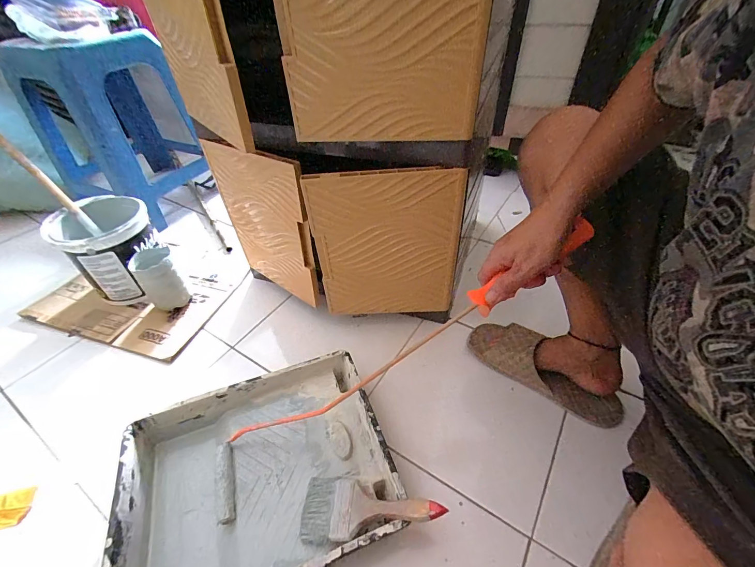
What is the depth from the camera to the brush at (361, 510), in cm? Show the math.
Edge pixels: (302, 511), (448, 511)
Real size across the line of sight ≈ 18.2 cm
Size in the image = 448 − 302 = 146 px
Focal length ≈ 350 px
Depth = focal length × real size / size in the image = 350 × 18.2 / 146 = 43.6 cm
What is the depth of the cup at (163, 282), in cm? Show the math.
Edge pixels: (143, 248), (172, 310)
Real size across the line of sight ≈ 14.8 cm
Size in the image = √((172 − 143)² + (310 − 248)²) = 68 px
Depth = focal length × real size / size in the image = 350 × 14.8 / 68 = 76.2 cm
